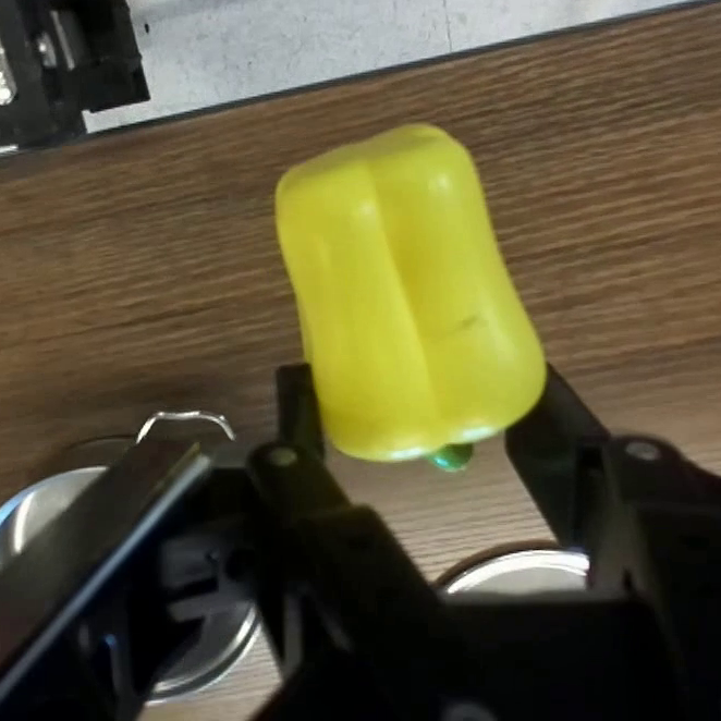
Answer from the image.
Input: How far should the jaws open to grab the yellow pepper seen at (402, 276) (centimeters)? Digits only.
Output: 4
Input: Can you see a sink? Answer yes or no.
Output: no
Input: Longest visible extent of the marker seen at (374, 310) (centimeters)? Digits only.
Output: not found
